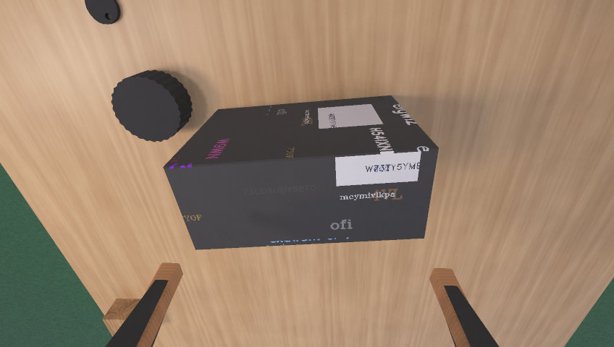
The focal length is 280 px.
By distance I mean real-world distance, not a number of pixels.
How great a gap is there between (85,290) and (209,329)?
1.686 metres

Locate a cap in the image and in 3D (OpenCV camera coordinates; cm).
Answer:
(152,105), at (-10.9, -4.8, 19.9)

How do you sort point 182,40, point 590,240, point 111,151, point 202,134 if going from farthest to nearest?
point 590,240
point 111,151
point 182,40
point 202,134

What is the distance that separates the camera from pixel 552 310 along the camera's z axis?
13.44 inches

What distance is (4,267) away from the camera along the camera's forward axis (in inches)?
58.76

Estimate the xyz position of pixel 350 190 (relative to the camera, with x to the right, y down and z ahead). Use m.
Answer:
(0.022, 0.009, 0.145)

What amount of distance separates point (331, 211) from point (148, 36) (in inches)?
6.93

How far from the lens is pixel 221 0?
0.186 meters

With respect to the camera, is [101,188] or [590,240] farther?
[590,240]

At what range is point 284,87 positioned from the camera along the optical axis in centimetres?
21.4

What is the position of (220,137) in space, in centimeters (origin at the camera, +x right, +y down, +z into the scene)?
(-5.2, -2.1, 16.9)

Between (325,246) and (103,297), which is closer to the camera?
(325,246)

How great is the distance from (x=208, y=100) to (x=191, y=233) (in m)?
0.109

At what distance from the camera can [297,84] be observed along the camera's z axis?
8.37 inches

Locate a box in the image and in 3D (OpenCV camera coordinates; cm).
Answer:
(305, 175), at (-0.1, 0.1, 14.1)

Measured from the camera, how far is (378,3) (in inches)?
7.31

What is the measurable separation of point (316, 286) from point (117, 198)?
8.95 inches

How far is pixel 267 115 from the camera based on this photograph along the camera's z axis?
0.652ft

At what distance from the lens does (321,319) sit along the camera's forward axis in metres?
0.359
